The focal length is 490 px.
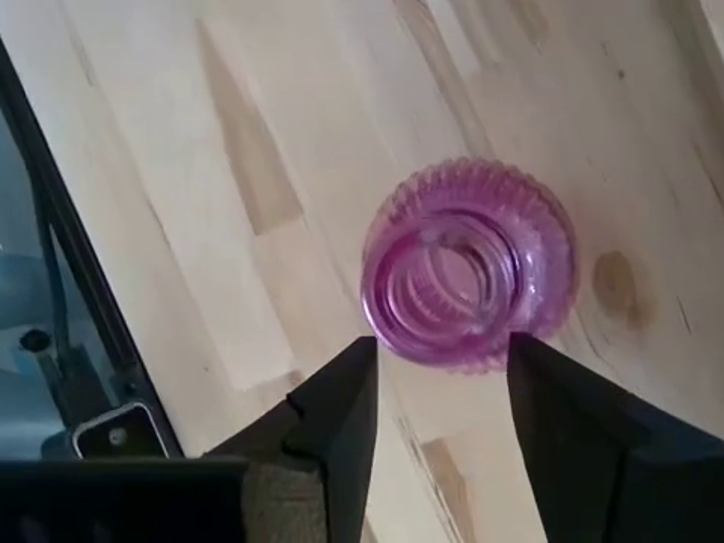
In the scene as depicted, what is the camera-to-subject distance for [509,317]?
0.358 feet

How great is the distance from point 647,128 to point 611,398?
157 mm

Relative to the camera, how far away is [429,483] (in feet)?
0.782

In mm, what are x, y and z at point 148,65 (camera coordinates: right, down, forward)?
(-113, -109, 267)

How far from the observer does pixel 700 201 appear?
0.182 meters

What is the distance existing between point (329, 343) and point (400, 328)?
0.139 meters

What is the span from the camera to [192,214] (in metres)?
0.269

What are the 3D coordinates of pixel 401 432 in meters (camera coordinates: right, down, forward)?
(0.020, 0.079, 0.240)

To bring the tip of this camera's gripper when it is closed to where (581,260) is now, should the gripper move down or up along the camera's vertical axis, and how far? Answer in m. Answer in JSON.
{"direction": "up", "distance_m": 0.023}

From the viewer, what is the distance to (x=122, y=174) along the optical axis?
28.2 cm

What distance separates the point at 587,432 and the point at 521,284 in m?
0.051

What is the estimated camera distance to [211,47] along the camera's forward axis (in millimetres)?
252

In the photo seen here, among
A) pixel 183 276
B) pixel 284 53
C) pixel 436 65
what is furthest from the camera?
pixel 183 276

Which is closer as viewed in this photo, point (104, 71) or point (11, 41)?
point (104, 71)

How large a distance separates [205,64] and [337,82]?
2.91 inches

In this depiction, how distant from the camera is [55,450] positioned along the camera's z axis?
24.8 centimetres

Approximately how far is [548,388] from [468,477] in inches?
6.79

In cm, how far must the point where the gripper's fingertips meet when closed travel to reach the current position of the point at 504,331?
1.5

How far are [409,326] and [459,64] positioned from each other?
14.5 centimetres

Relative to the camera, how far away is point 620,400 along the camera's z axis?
0.070 metres

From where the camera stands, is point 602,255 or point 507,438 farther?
point 507,438

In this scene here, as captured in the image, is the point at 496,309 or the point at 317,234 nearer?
the point at 496,309

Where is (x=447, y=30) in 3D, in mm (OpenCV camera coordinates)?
(37, -105, 210)

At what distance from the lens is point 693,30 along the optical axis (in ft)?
0.580

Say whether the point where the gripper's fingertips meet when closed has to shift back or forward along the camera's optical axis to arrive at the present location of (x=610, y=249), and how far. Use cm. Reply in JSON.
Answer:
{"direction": "forward", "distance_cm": 8.8}

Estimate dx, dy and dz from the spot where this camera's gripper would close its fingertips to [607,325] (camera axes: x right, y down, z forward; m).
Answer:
(0.086, 0.004, 0.092)

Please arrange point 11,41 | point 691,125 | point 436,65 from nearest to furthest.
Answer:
point 691,125 < point 436,65 < point 11,41
